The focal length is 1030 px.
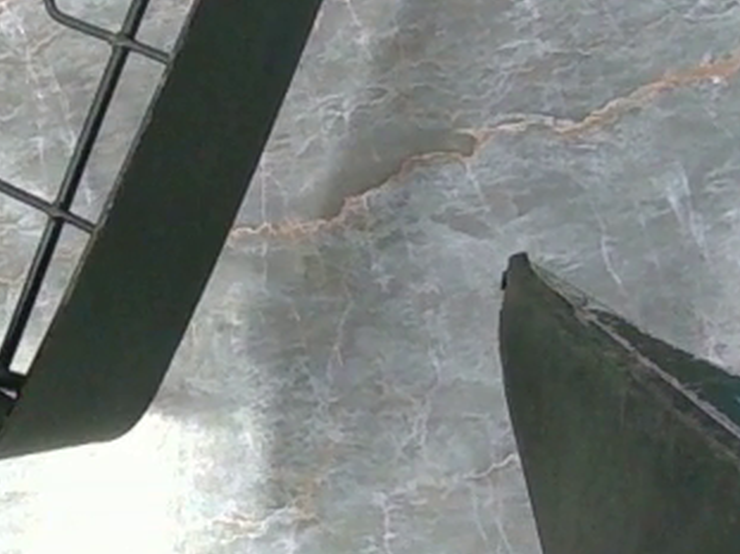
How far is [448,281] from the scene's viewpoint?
0.212 metres

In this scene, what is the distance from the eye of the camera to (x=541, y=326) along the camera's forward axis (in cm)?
13.3

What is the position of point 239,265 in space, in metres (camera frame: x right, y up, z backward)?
(-0.028, 0.003, -0.217)

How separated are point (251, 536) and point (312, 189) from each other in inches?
2.83

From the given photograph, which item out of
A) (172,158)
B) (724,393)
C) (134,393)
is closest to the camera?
(724,393)

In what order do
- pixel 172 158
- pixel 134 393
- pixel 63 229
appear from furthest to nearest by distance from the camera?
pixel 63 229, pixel 134 393, pixel 172 158

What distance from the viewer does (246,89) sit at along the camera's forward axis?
19.0 centimetres

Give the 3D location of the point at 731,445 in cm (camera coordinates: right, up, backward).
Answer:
(2.8, -1.3, -8.8)

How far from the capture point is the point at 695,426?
0.093m

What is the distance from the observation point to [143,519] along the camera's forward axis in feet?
0.707

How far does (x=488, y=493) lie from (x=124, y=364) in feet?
0.245

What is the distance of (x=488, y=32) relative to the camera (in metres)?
0.214

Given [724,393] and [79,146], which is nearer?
[724,393]

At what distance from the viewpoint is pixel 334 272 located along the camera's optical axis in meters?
0.214

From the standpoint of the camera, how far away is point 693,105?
208 millimetres

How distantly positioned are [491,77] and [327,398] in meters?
0.074

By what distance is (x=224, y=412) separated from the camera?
215 mm

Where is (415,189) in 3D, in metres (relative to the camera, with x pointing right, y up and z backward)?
(0.009, 0.018, -0.214)

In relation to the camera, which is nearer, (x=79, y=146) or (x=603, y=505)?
(x=603, y=505)

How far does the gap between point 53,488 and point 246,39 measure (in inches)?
4.19

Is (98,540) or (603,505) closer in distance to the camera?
(603,505)

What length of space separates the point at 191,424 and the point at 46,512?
3.7cm

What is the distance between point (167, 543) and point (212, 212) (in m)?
0.070
